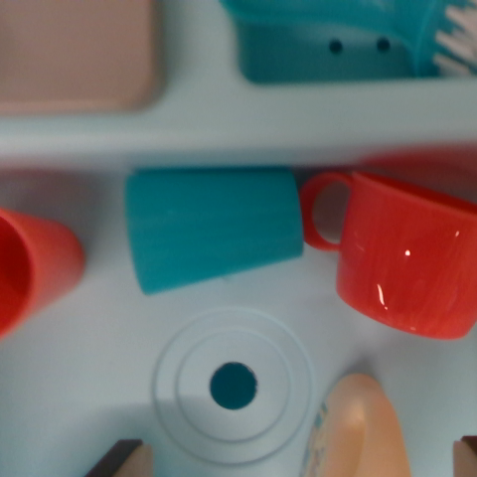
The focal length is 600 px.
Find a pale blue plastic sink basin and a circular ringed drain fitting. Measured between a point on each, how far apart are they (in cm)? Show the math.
Pale blue plastic sink basin: pixel (91, 328), depth ~ 22.3 cm
Circular ringed drain fitting: pixel (233, 386), depth ~ 23.0 cm
Gap across the image ~ 5.6 cm
Depth gap = 23.0 - 22.3 = 0.7 cm
Total distance = sqrt(gap across the image**2 + depth gap**2) = sqrt(5.6**2 + 0.7**2) = 5.6 cm
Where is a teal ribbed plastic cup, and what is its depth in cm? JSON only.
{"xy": [213, 238], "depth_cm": 19.0}
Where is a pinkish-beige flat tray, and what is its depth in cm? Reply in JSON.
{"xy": [67, 55], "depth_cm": 14.2}
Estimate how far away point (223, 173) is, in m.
0.20
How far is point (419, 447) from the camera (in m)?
0.23
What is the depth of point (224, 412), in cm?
23.0
